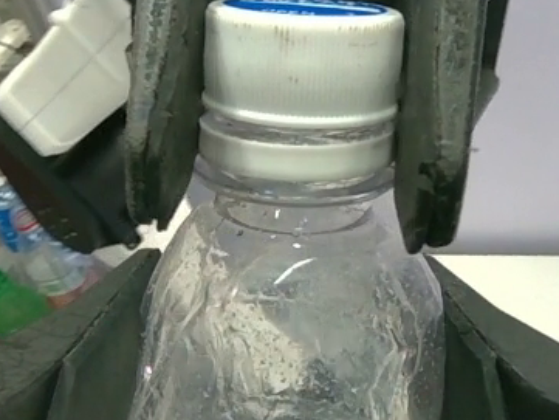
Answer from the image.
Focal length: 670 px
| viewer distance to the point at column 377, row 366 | 9.8 centimetres |
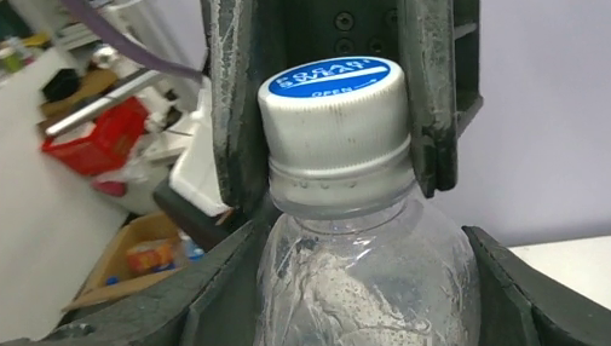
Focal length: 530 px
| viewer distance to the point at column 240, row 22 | 10.7 centimetres |
